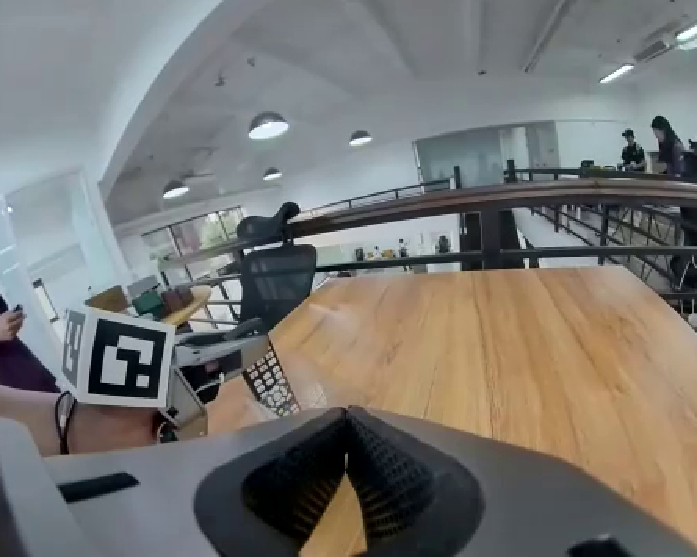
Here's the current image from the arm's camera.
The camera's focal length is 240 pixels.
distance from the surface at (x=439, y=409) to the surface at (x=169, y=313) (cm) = 140.1
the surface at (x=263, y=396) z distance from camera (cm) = 25.9
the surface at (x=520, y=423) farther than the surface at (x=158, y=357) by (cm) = 11.3
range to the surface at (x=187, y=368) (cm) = 17.1
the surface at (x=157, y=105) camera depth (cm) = 129.8
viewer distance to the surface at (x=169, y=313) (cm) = 113.2
